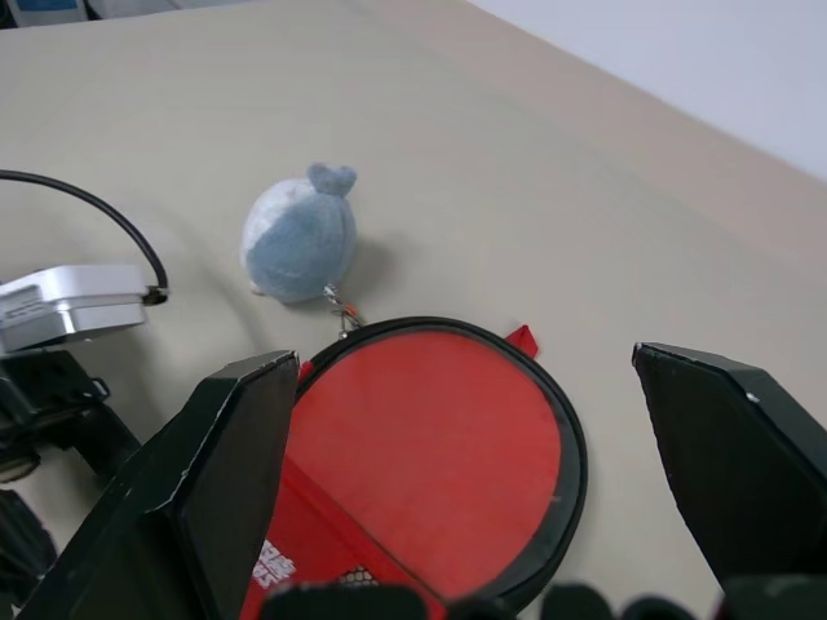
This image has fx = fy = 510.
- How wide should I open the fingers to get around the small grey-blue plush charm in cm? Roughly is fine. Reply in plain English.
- Approximately 7 centimeters.
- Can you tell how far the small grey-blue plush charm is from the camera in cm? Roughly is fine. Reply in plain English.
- About 30 centimeters from the camera.
